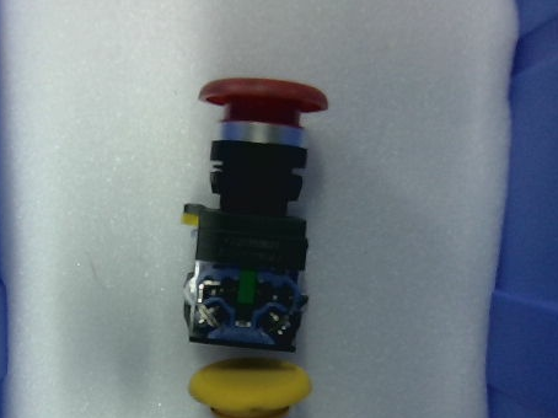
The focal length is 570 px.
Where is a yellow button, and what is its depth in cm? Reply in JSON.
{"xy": [252, 386], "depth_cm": 17.6}
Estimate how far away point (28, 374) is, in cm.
20.2
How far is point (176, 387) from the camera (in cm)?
20.2
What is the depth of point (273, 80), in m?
0.156
